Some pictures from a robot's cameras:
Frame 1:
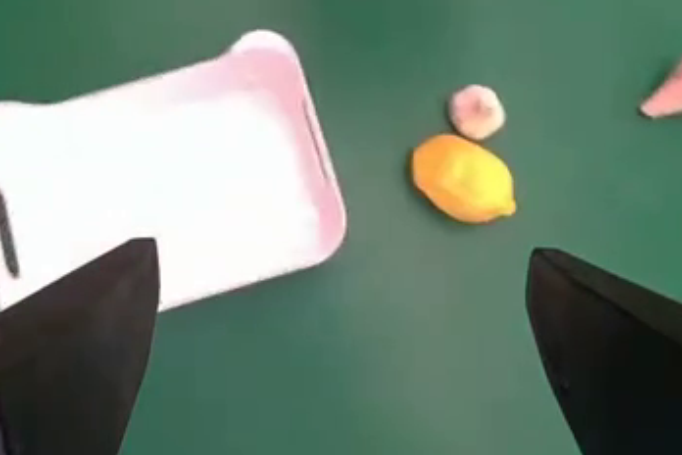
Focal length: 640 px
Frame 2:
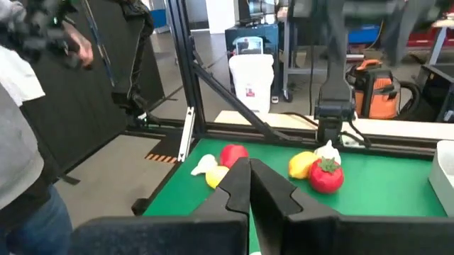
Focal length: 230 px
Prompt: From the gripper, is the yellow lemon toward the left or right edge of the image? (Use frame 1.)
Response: right

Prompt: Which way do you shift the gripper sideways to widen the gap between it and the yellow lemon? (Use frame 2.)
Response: left

